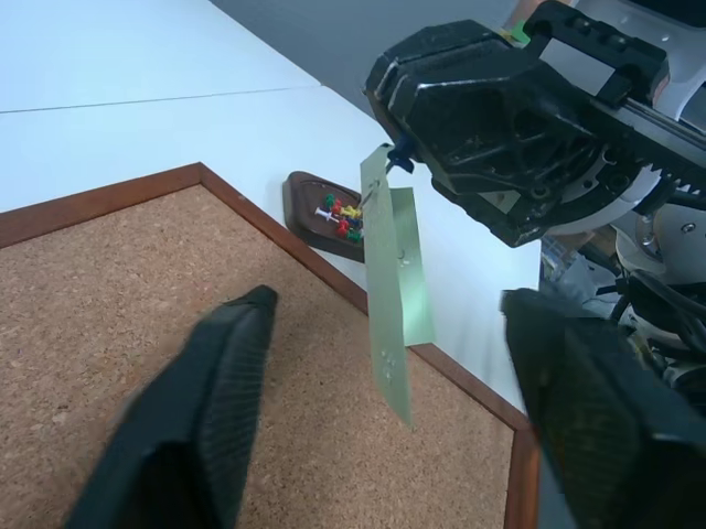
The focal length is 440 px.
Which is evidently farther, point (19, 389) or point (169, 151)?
point (169, 151)

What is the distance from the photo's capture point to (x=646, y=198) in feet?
0.419

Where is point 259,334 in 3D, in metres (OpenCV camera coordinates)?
(-0.020, 0.015, 0.094)

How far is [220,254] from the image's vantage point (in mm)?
257

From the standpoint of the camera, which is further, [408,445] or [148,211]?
[148,211]

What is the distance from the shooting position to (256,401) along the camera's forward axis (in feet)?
0.298

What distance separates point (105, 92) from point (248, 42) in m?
0.356

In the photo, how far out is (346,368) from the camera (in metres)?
0.239

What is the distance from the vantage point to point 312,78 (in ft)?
2.170

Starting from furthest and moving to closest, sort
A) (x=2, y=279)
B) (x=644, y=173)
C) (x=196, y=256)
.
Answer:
(x=196, y=256) > (x=2, y=279) > (x=644, y=173)

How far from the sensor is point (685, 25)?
12.5 cm

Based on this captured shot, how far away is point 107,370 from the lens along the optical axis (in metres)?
0.172

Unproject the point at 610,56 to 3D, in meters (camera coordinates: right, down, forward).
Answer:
(0.067, -0.055, 0.112)

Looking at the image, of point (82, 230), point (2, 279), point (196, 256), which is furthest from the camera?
point (196, 256)

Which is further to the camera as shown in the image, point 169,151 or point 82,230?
point 169,151

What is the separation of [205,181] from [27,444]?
0.198 meters

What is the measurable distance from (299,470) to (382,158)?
135 millimetres

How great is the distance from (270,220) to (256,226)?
0.014 metres

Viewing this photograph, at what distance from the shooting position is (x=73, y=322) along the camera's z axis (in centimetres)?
18.0

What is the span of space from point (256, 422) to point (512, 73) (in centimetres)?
9.6

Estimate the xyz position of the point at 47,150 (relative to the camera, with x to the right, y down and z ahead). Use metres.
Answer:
(-0.191, -0.073, 0.268)

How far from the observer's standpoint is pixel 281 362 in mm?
220

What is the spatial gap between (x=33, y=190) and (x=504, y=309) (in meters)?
0.258
